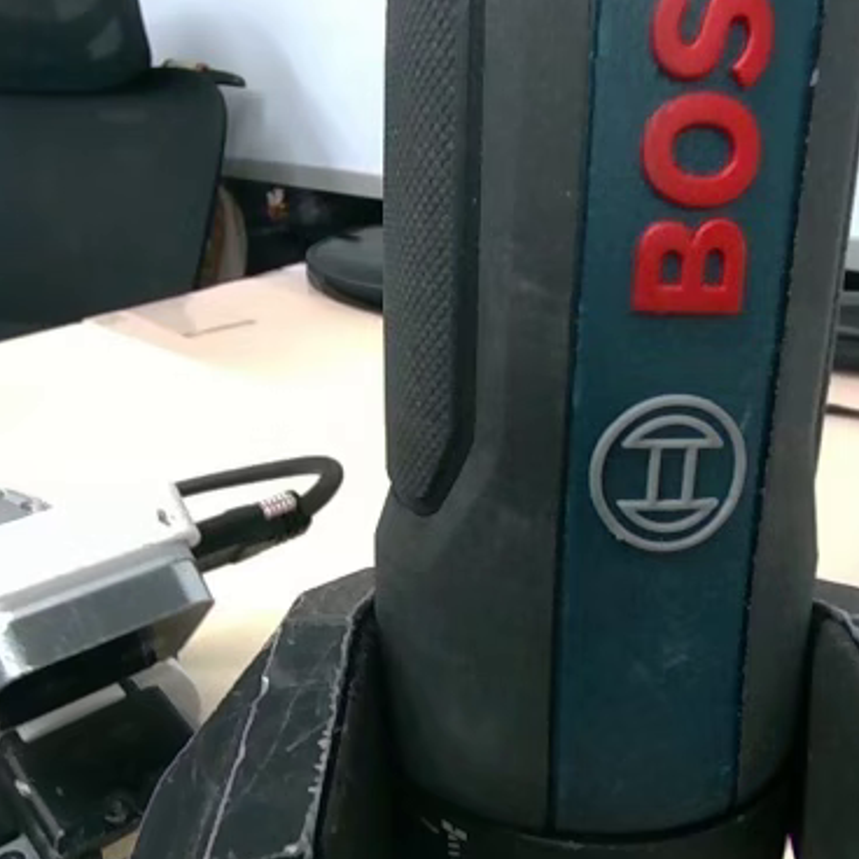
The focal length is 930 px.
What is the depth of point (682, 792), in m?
0.072
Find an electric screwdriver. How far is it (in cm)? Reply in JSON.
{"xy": [624, 136], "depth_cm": 5.9}
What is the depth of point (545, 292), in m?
0.062
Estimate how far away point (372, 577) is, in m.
0.086
